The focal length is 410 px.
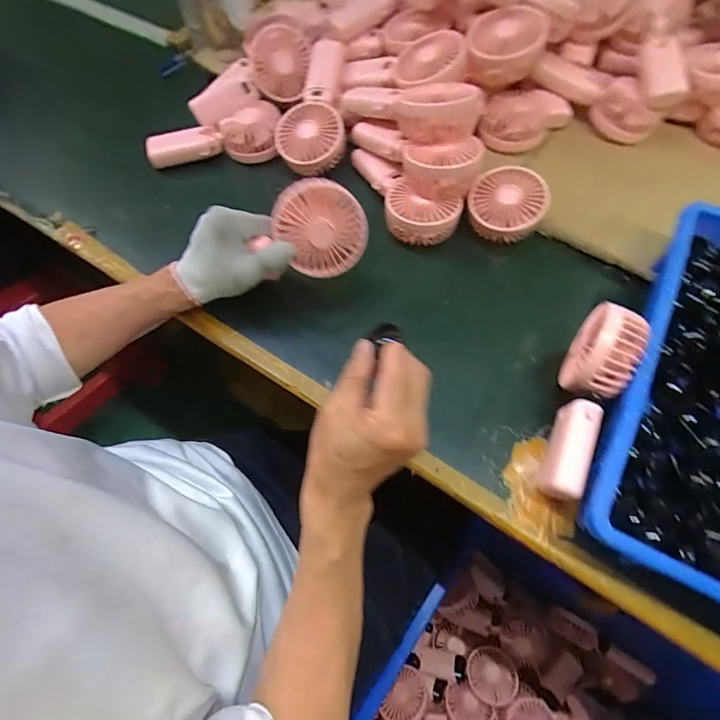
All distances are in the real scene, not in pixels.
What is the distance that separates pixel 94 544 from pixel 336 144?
19.85 inches

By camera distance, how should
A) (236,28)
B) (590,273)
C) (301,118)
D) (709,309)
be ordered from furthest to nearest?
(236,28), (301,118), (590,273), (709,309)

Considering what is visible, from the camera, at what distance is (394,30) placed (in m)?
0.599

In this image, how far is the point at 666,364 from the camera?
16.00 inches

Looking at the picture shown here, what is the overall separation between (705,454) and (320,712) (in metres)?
0.387

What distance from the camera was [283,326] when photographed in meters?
0.464

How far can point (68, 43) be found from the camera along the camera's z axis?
2.320 ft

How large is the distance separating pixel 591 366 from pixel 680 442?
12.0cm

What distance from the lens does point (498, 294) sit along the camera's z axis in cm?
48.0

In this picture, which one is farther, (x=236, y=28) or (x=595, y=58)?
(x=236, y=28)

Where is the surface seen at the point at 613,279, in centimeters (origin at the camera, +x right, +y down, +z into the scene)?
(29.7, -9.5, 48.4)

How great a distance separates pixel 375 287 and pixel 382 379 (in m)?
0.243

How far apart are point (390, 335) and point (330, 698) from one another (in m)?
0.264

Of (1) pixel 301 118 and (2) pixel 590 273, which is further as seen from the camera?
(1) pixel 301 118

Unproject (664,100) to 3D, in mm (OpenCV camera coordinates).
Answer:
(391, -333, 529)

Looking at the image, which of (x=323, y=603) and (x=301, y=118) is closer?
(x=323, y=603)

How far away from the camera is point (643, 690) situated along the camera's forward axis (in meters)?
0.730

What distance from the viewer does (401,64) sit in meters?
0.516

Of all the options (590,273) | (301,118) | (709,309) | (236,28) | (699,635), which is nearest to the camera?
(699,635)

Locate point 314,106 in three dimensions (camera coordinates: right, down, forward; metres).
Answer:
(-0.061, -0.340, 0.554)

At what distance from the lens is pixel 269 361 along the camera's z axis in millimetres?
439

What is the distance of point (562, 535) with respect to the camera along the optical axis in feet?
1.186

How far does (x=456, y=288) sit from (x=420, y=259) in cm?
6.5
